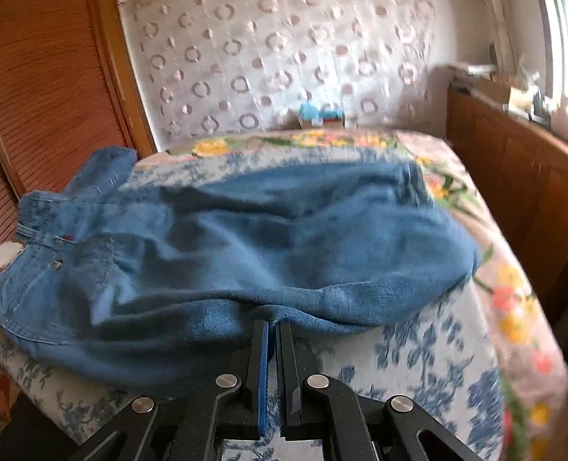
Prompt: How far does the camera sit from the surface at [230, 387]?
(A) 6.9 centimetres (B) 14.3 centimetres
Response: A

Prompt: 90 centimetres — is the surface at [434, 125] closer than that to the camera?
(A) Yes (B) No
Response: B

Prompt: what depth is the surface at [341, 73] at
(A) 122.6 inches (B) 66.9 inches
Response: B

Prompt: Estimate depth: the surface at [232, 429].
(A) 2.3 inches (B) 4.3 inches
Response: A

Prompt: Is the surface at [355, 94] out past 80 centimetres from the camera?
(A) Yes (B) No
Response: A

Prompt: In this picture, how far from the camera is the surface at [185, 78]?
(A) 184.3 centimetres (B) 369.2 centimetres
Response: A

